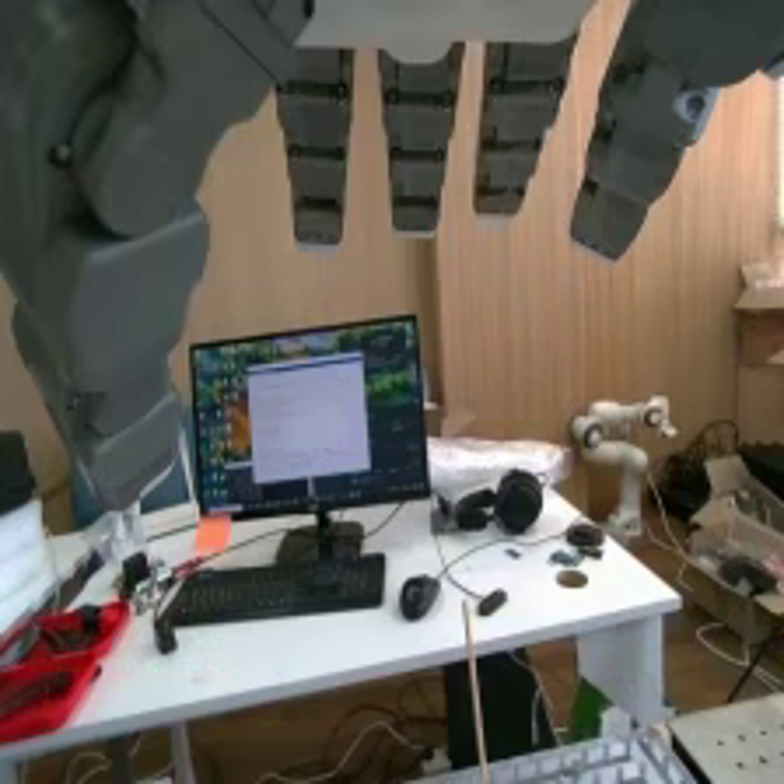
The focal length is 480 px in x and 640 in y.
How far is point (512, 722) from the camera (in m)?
1.110
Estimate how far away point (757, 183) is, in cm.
295.8
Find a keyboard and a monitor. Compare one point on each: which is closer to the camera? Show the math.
Keyboard: pixel (278, 589), depth ≈ 97.4 cm
Monitor: pixel (313, 421), depth ≈ 111.8 cm
Compare the depths: 97.4 < 111.8
Closer: keyboard
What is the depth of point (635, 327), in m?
2.890
